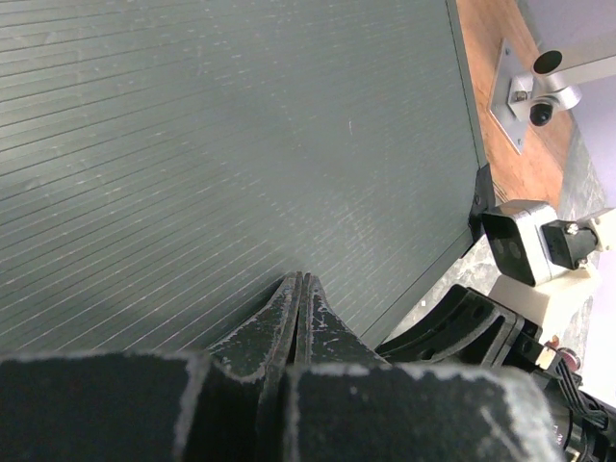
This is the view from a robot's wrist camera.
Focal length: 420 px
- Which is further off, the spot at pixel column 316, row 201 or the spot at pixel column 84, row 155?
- The spot at pixel column 316, row 201
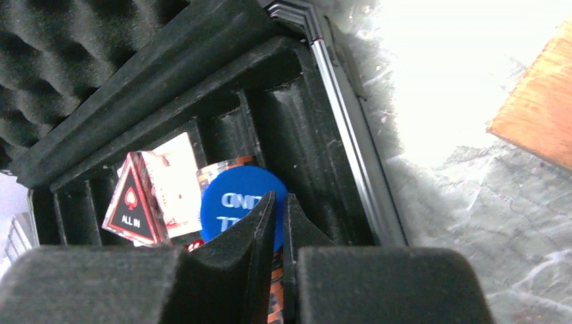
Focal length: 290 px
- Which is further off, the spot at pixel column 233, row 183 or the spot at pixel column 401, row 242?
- The spot at pixel column 233, row 183
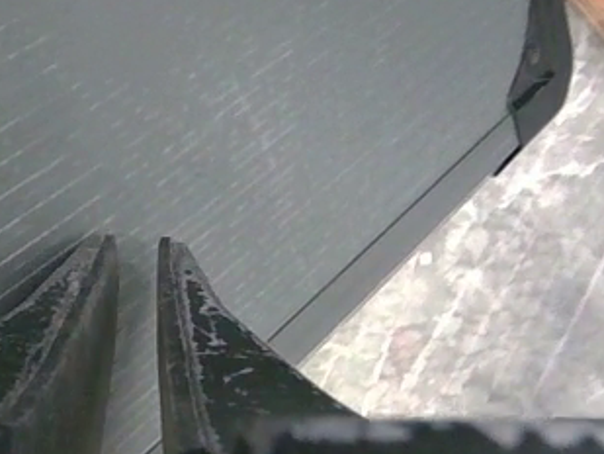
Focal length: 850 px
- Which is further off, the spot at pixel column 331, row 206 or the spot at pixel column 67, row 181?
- The spot at pixel column 331, row 206
